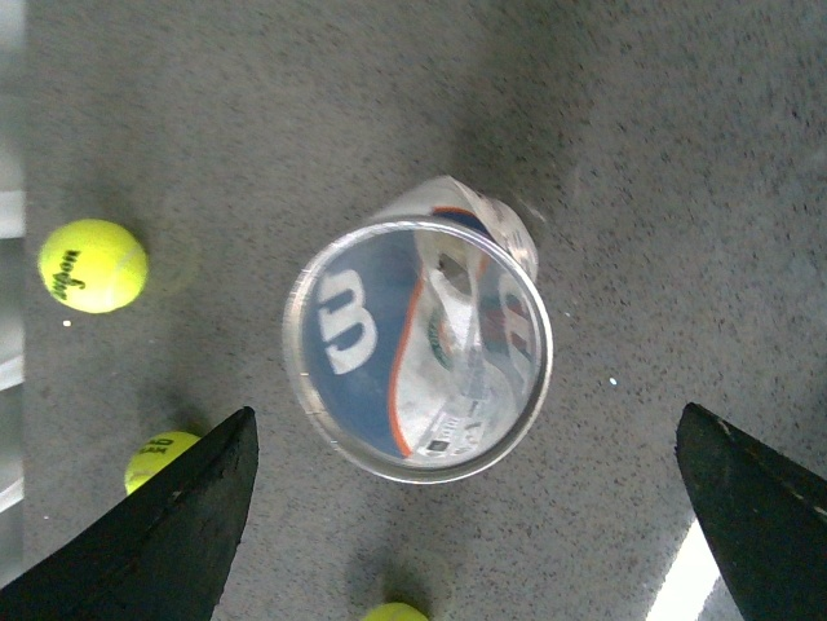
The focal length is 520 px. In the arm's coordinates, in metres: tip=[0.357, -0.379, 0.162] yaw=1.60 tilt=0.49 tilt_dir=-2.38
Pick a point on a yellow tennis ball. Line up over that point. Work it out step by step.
Yellow tennis ball: pixel (93, 261)
Going straight down, the gripper lands at: (550, 294)
Error right in the image ~ -0.320 m
Error up in the image ~ 0.010 m
Image right, in the arm's axes = (cos(yaw), sin(yaw)) = (cos(1.60), sin(1.60)) = (-0.029, 1.000)
Image up, in the arm's axes = (-sin(yaw), cos(yaw)) = (-1.000, -0.029)
Move = error right * image right + error up * image up = -0.320 * (-0.029, 1.000) + 0.010 * (-1.000, -0.029) = (-0.001, -0.320) m
New position = tip + move = (0.357, -0.379) + (-0.001, -0.320) = (0.356, -0.699) m
Length of the move = sqrt((-0.001)**2 + (-0.320)**2) = 0.320 m
Lined up before moving (within 0.02 m)? 0.320 >= 0.02, so no
